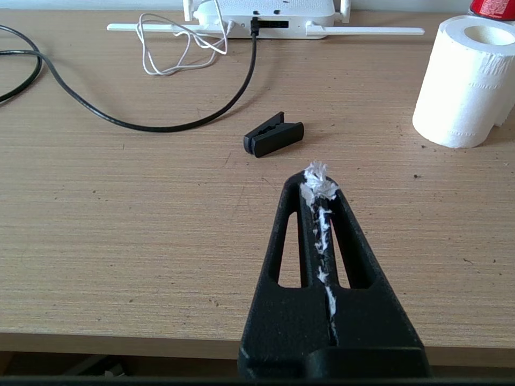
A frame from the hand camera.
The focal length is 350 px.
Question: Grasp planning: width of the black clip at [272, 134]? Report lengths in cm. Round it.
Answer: I'd estimate 3 centimeters.

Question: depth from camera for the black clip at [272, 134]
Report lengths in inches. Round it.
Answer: 14 inches from the camera.

